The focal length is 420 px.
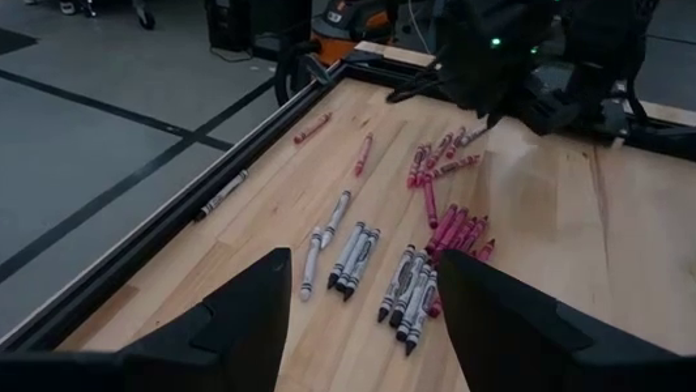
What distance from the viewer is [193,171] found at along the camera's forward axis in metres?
1.86

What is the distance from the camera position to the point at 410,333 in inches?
12.95

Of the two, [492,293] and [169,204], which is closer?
[492,293]

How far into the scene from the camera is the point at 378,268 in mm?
386

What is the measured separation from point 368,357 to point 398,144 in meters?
0.31

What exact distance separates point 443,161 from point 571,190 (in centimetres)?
15.3

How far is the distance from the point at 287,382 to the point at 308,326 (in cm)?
4.8

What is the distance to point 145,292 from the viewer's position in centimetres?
34.2

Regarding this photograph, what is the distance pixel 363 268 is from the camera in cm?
38.3

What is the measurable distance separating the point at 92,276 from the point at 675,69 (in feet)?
12.90

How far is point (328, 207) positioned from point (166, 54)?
2884 mm

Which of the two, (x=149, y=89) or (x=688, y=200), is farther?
(x=149, y=89)

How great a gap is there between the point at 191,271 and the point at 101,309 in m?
0.07

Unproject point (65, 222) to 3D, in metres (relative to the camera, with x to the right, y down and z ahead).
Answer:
(-1.062, 0.101, 1.548)

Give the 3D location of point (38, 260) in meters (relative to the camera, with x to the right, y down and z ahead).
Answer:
(-1.058, 0.221, 1.399)

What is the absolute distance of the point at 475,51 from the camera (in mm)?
361

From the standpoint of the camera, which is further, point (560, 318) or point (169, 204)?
point (169, 204)

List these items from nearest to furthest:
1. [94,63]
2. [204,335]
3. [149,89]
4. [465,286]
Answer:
[204,335], [465,286], [149,89], [94,63]

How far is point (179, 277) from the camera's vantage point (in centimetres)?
35.7

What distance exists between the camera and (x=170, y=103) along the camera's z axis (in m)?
2.32

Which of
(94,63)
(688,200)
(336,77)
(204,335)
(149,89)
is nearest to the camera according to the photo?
(204,335)

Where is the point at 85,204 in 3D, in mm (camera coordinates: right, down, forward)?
(-1040, 34, 1633)

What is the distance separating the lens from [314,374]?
0.989 ft
